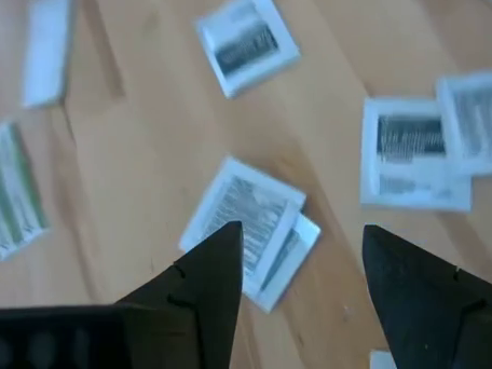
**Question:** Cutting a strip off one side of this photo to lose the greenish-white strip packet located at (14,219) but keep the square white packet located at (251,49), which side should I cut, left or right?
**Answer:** left

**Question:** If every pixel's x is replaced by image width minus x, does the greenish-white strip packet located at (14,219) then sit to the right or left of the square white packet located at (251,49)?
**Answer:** right

